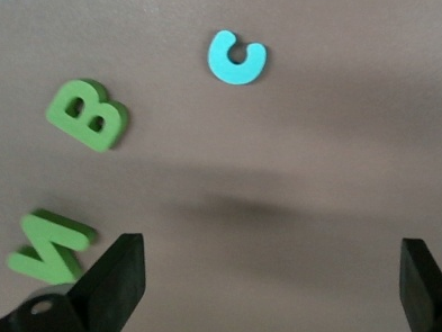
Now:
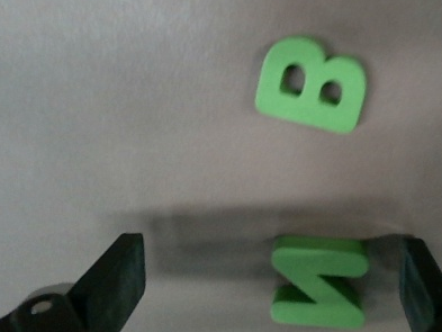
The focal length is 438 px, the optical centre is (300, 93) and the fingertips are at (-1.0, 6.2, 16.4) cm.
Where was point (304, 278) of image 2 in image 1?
[40, 241]
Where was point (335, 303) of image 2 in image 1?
[57, 265]
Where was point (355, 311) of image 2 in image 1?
[69, 275]
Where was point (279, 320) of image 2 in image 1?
[13, 267]
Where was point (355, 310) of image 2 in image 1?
[68, 274]
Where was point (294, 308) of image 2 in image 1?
[29, 262]
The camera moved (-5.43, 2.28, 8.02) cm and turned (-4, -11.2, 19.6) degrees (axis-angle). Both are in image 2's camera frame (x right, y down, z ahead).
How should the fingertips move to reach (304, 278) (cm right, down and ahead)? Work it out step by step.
Match in image 1: (40, 241)
Lens distortion: small
Corrected for the turn = (40, 241) rotated by (4, 11.2, -19.6) degrees = (199, 255)
Disparity in x = 199 - 304 = -105 px
Pixels from centre = 199 - 300 = -101 px
Depth = (focal length × move right - pixels from centre × move ahead) / disparity = (438 × (-5.43) - (-101) × 8.02) / (-105) = (-2378.34 - (-810.02)) / (-105) = -1568.32 / (-105) = 14.9 cm
Right of the camera = (x - centre x) × depth / focal length = (304 - 300) × 14.9 / 438 = 0.1 cm
Down from the camera = (y - centre y) × depth / focal length = (278 - 93) × 14.9 / 438 = 6.3 cm
From the fingertips = (right, down, depth) - fingertips = (0.1, 6.3, 14.9) - (-1.0, 6.2, 16.4) = (1.1, 0.1, -1.5) cm
If I closed now, would that point be between the fingertips? yes
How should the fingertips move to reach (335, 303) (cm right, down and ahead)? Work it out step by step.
Match in image 1: (57, 265)
Lens distortion: small
Corrected for the turn = (57, 265) rotated by (4, 11.2, -19.6) degrees = (221, 271)
Disparity in x = 221 - 335 = -114 px
Pixels from centre = 221 - 300 = -79 px
Depth = (focal length × move right - pixels from centre × move ahead) / disparity = (438 × (-5.43) - (-79) × 8.02) / (-114) = (-2378.34 - (-633.58)) / (-114) = -1744.76 / (-114) = 15.3 cm
Right of the camera = (x - centre x) × depth / focal length = (335 - 300) × 15.3 / 438 = 1.2 cm
Down from the camera = (y - centre y) × depth / focal length = (303 - 93) × 15.3 / 438 = 7.3 cm
From the fingertips = (right, down, depth) - fingertips = (1.2, 7.3, 15.3) - (-1.0, 6.2, 16.4) = (2.2, 1.1, -1.1) cm
If I closed now, would that point be between the fingertips? maybe
